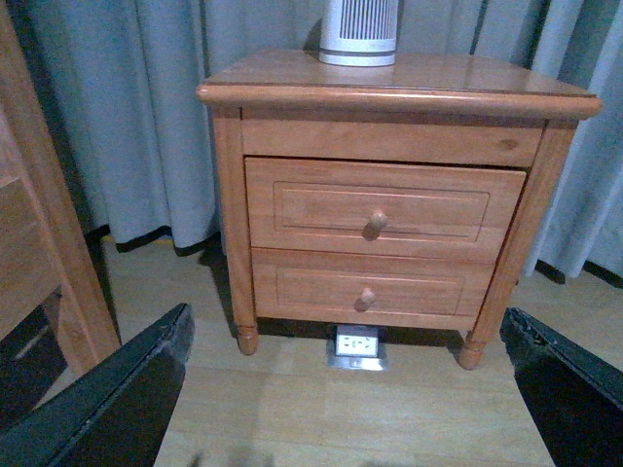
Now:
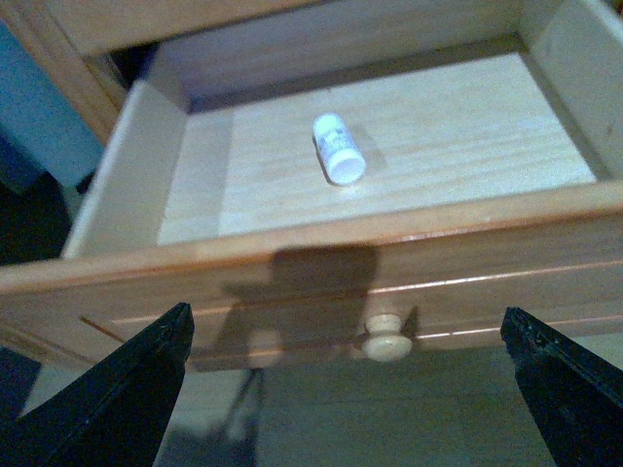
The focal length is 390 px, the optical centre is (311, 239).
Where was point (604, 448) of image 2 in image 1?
on the gripper
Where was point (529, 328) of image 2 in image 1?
on the gripper
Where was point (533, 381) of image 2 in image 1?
on the gripper
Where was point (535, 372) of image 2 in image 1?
on the gripper
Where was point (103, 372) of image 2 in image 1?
on the gripper
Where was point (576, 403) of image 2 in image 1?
on the gripper
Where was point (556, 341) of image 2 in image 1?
on the gripper
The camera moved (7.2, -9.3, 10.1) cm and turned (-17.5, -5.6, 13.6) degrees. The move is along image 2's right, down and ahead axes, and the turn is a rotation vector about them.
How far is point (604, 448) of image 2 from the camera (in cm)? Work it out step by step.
In image 1: it moves with the camera, so can't triangulate
Depth ~ 7.1 cm
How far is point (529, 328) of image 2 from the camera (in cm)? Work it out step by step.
In image 1: it moves with the camera, so can't triangulate
Depth ~ 9.2 cm
